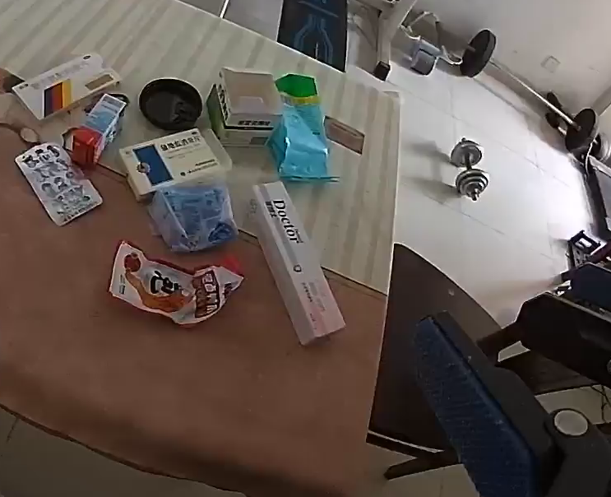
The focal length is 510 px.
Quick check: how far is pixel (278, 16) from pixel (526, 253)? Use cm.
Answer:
Approximately 151.7 cm
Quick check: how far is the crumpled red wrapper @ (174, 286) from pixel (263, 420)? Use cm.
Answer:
Approximately 18.1 cm
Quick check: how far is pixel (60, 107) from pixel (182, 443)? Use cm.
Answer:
Approximately 44.6 cm
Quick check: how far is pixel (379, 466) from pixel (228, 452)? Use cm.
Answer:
Approximately 93.8 cm
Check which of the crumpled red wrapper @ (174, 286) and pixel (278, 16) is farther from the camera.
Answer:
Pixel (278, 16)
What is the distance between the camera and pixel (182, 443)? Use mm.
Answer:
Approximately 486 mm
